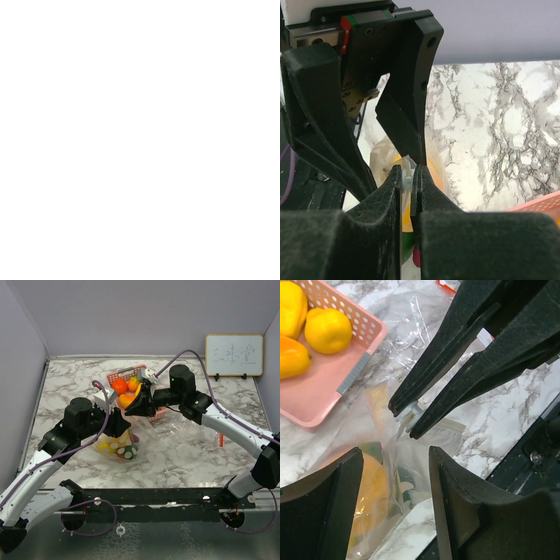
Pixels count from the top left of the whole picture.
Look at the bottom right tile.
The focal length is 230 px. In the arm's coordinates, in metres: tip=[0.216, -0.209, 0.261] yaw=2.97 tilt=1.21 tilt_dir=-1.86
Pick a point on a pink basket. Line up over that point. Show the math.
Pink basket: pixel (316, 396)
Spot straight below the gripper: (395, 451)
Offset right in the image ~ -0.076 m
Offset up in the image ~ 0.136 m
Image right, in the arm's axes = (cos(yaw), sin(yaw)) = (cos(2.97), sin(2.97)) = (-0.985, 0.171)
Image up, in the arm's axes = (-sin(yaw), cos(yaw)) = (-0.171, -0.985)
Move = offset right * image right + offset up * image up = -0.076 * (-0.985, 0.171) + 0.136 * (-0.171, -0.985) = (0.052, -0.147) m
Goal = tip + move = (0.216, -0.209) + (0.052, -0.147) = (0.268, -0.356) m
Distance to move = sqrt(0.052**2 + (-0.147)**2) = 0.156 m
Lined up before moving (within 0.02 m)? 0.156 >= 0.02, so no
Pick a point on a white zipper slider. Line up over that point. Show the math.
White zipper slider: pixel (407, 415)
Spot straight below the gripper: (395, 451)
Offset right in the image ~ -0.006 m (measured parallel to the ground, though from here the point appears right of the landing spot)
Offset up in the image ~ 0.009 m
Image right, in the arm's axes = (cos(yaw), sin(yaw)) = (cos(2.97), sin(2.97)) = (-0.985, 0.171)
Image up, in the arm's axes = (-sin(yaw), cos(yaw)) = (-0.171, -0.985)
Move = offset right * image right + offset up * image up = -0.006 * (-0.985, 0.171) + 0.009 * (-0.171, -0.985) = (0.004, -0.010) m
Goal = tip + move = (0.216, -0.209) + (0.004, -0.010) = (0.220, -0.219) m
Distance to move = sqrt(0.004**2 + (-0.010)**2) = 0.011 m
Lined up before moving (within 0.02 m)? 0.011 < 0.02, so yes
